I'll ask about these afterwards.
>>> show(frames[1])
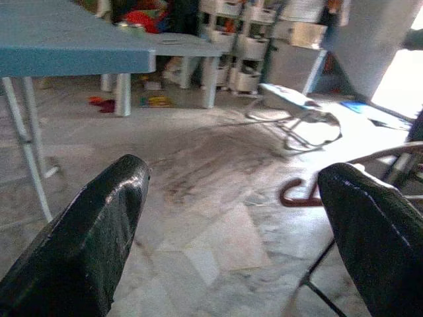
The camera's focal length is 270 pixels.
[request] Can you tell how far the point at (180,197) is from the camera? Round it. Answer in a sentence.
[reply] The point at (180,197) has a depth from the camera of 1.18 m.
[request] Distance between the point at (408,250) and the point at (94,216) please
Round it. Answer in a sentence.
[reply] Between the point at (408,250) and the point at (94,216), the distance is 0.07 m.
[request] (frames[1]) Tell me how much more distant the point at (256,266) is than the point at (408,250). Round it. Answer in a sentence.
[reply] Along the optical axis, the point at (256,266) is offset behind the point at (408,250) by 0.90 m.
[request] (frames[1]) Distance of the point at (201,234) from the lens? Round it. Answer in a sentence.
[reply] The point at (201,234) sits 1.03 m from the camera.
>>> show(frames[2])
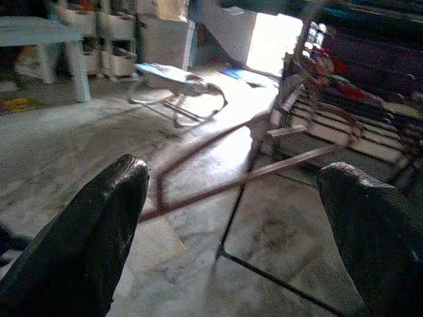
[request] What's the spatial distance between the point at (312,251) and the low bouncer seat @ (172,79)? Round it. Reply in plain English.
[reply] Straight-line distance, the point at (312,251) to the low bouncer seat @ (172,79): 1.09 m.
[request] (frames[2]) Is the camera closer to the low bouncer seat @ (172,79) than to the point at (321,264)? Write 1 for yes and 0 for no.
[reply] 0
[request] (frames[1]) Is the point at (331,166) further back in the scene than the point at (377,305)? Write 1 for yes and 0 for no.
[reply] 1
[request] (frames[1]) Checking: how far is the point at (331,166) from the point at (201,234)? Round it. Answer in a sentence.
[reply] The real-world distance between the point at (331,166) and the point at (201,234) is approximately 0.98 m.
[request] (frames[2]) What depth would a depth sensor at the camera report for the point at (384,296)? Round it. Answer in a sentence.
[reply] Judging by eye, the point at (384,296) is 0.07 m from the camera.
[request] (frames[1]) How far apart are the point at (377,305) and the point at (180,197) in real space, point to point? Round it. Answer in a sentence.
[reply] The direct distance between the point at (377,305) and the point at (180,197) works out to 1.13 m.
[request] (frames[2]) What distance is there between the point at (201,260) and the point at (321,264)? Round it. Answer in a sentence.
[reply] The actual distance between the point at (201,260) and the point at (321,264) is close to 0.44 m.
